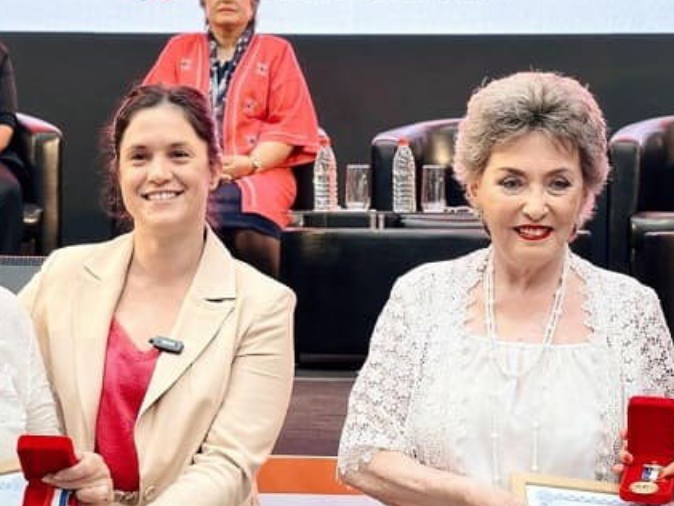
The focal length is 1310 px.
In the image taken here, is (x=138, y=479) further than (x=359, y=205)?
No

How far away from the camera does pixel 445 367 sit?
2.10 m

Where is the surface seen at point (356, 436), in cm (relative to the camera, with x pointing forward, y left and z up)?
(211, -3, -30)

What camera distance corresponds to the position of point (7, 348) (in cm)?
198

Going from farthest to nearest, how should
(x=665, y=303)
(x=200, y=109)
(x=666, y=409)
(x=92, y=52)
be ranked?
1. (x=92, y=52)
2. (x=665, y=303)
3. (x=200, y=109)
4. (x=666, y=409)

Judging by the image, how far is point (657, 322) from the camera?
211cm

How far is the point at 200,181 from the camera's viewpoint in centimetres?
219

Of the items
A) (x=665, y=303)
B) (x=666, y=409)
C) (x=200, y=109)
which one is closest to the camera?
(x=666, y=409)

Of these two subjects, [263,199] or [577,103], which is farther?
[263,199]

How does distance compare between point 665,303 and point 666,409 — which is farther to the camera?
point 665,303

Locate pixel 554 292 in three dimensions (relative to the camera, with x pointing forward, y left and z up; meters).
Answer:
(2.14, -0.36, -0.06)

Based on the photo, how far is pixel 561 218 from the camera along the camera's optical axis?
2063mm

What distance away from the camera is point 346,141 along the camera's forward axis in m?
6.71

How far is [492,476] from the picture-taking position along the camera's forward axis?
2050 millimetres

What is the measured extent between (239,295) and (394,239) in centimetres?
257

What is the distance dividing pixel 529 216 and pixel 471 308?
0.65 ft

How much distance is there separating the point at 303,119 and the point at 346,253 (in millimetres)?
975

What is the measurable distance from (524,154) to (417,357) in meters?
0.37

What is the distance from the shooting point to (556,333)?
2093mm

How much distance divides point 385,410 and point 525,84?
0.57 metres

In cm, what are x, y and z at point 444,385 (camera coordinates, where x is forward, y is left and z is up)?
(209, -17, -21)

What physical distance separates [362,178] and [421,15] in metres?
1.28

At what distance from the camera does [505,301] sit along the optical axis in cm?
214
